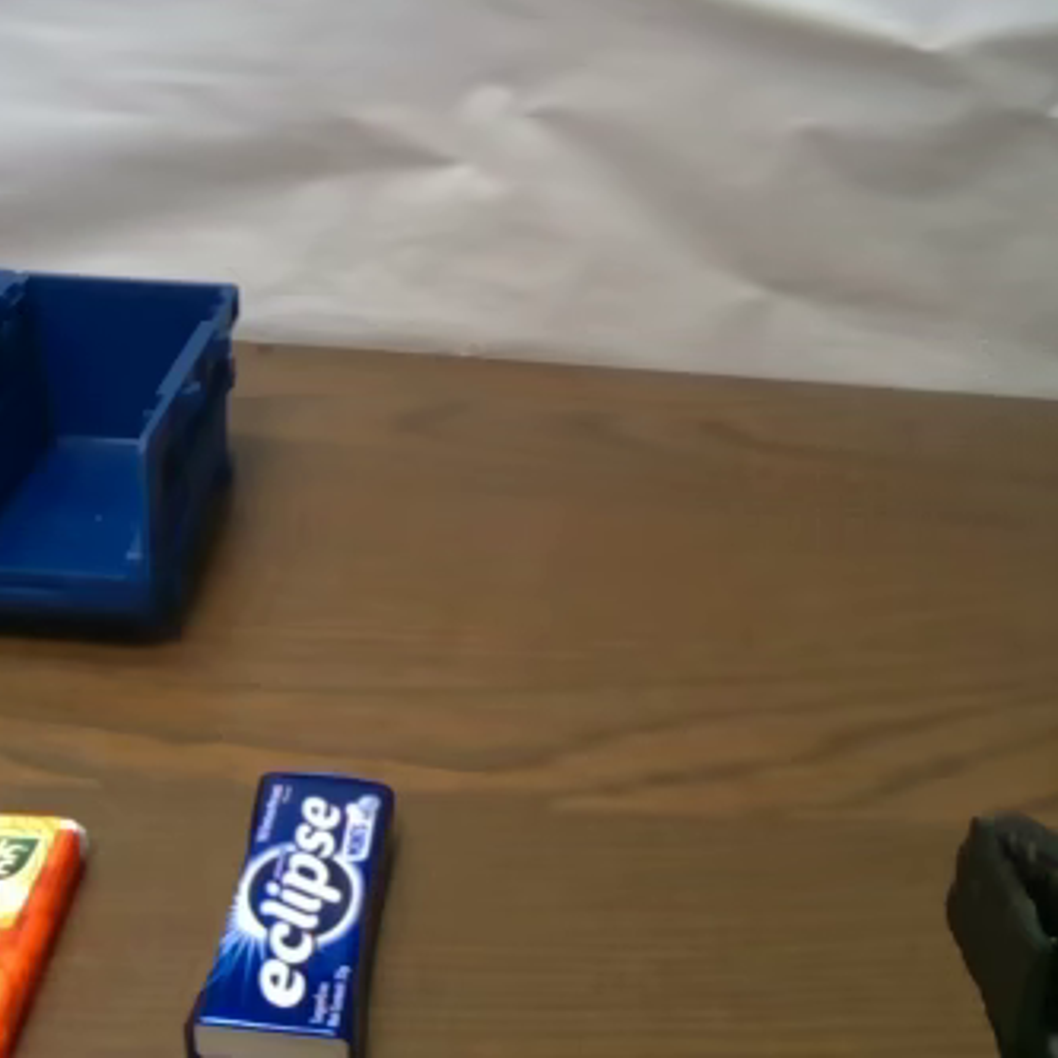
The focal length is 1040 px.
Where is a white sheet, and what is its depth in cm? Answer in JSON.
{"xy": [919, 150], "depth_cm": 55.6}
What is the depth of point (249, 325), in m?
0.611
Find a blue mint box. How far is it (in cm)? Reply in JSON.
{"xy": [290, 973], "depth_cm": 24.0}
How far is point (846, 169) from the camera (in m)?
0.561
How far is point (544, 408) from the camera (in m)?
0.556
